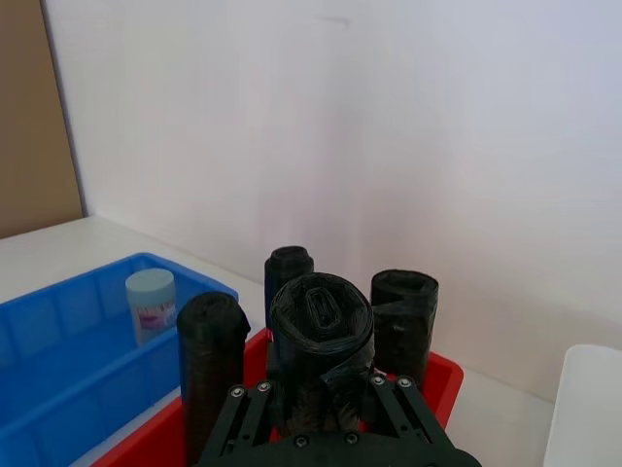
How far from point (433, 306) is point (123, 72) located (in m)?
0.588

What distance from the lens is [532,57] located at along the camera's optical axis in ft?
1.014

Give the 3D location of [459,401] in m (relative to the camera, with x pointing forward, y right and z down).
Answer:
(0.384, 0.151, 0.169)

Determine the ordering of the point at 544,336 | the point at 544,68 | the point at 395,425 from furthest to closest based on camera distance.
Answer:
the point at 544,336 → the point at 544,68 → the point at 395,425

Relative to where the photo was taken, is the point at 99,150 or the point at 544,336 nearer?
the point at 544,336

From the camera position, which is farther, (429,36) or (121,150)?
(121,150)

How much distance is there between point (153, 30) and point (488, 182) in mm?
487

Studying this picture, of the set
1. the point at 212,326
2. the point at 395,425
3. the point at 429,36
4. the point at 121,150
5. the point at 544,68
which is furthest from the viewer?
the point at 121,150

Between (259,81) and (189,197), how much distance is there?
230mm

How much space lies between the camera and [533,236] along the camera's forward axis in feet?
1.147

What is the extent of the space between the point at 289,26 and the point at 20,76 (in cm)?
52.7

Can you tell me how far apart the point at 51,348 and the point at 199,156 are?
0.306 m

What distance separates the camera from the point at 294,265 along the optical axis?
0.983 feet

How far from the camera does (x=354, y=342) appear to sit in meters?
0.132

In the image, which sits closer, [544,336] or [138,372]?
[138,372]

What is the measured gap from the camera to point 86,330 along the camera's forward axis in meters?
0.448

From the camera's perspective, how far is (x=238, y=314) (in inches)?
9.03

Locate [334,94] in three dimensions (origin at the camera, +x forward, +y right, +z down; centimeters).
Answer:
(41.7, 2.8, -15.2)

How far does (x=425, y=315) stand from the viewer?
254 mm

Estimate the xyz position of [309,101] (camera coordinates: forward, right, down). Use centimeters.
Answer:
(43.6, 0.0, -15.1)

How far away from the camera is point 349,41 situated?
0.390 metres

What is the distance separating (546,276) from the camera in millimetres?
353

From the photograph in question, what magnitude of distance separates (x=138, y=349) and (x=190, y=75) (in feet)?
1.221
